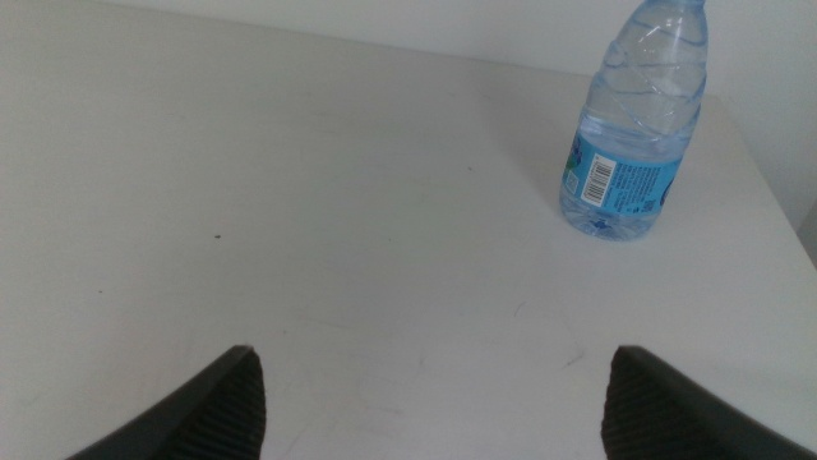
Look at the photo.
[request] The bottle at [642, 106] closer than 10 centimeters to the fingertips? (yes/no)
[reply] no
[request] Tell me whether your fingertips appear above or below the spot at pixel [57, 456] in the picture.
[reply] above
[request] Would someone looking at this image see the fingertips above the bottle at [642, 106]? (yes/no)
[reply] no
